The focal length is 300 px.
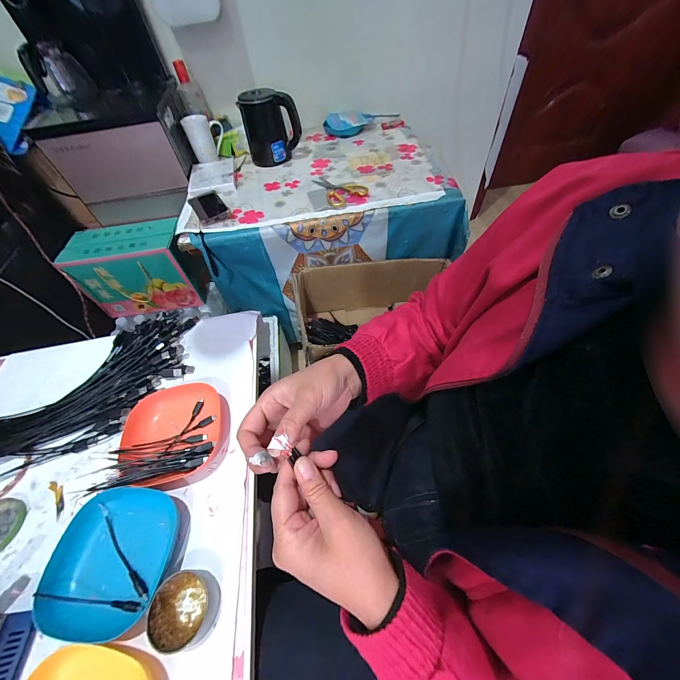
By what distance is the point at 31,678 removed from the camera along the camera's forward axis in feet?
0.951

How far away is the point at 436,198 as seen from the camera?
2.455 ft

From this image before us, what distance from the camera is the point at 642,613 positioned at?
0.137 m

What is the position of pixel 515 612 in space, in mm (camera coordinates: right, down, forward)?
(111, 174, 188)

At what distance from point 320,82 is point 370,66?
17.9cm

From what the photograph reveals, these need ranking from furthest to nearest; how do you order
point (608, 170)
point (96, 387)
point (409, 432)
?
1. point (96, 387)
2. point (409, 432)
3. point (608, 170)

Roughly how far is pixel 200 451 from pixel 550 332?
425 mm

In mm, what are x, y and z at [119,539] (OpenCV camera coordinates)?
(-276, 249, 368)

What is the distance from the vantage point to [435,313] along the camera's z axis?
1.248 feet

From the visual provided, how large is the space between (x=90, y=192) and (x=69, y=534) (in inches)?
34.92

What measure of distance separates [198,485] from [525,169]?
202.6 centimetres

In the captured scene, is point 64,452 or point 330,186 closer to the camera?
point 64,452

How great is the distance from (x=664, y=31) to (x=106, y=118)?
2.106 meters

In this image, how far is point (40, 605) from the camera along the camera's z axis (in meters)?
0.315

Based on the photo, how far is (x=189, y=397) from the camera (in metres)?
0.464

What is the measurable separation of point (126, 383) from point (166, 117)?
78.3cm

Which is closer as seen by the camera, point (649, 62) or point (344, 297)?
point (344, 297)

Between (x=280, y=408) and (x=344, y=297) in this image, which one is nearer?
(x=280, y=408)

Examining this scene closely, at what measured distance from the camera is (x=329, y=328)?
75.7 centimetres

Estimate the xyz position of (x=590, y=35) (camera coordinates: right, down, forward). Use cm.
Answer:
(97.8, -119.1, 115.3)

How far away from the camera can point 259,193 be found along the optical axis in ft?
2.729

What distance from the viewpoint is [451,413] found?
28.2 centimetres

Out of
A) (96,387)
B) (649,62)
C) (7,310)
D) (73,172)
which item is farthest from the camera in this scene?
(649,62)
